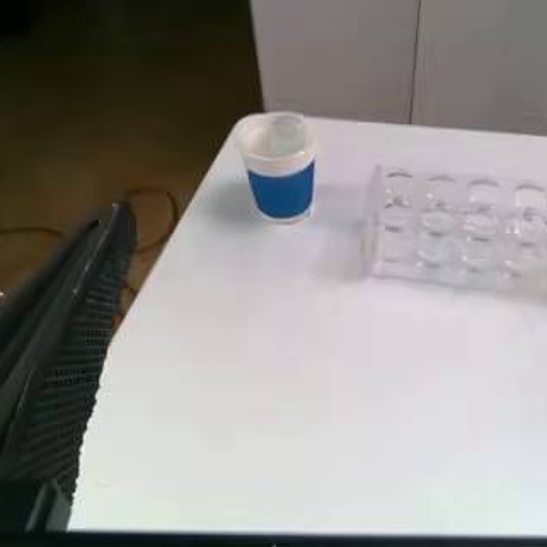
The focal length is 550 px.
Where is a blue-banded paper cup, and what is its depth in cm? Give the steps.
Location: (275, 137)
Edge pixels: (268, 114), (298, 221)
Span in pixels = √((298 − 268)² + (221 − 114)²) = 111 px
True span ≈ 10.9 cm
Distance = focal length × true span / span in pixels = 550 × 10.9 / 111 = 54.0 cm
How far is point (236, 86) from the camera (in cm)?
224.2
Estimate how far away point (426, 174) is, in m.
0.495
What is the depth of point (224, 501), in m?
0.379
